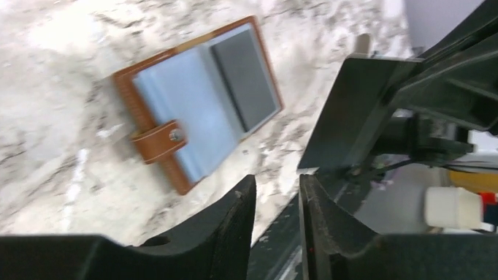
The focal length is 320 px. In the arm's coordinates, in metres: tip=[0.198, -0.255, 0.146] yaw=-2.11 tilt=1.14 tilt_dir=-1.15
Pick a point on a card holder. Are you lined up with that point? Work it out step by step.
Card holder: pixel (200, 95)
Going straight down, the gripper lands at: (138, 162)
Error right in the image ≈ 0.044 m
Error up in the image ≈ 0.053 m
Image right, in the arm's axes = (cos(yaw), sin(yaw)) = (cos(-2.11), sin(-2.11)) = (-0.513, -0.858)
Image up, in the arm's axes = (-sin(yaw), cos(yaw)) = (0.858, -0.513)
Move = error right × image right + error up × image up = 0.044 × (-0.513, -0.858) + 0.053 × (0.858, -0.513) = (0.023, -0.065) m
Goal = tip + move = (0.198, -0.255) + (0.023, -0.065) = (0.221, -0.320) m
Distance to move = √(0.023² + (-0.065)²) = 0.069 m
Lined up (within 0.02 m)? 0.069 ≥ 0.02, so no
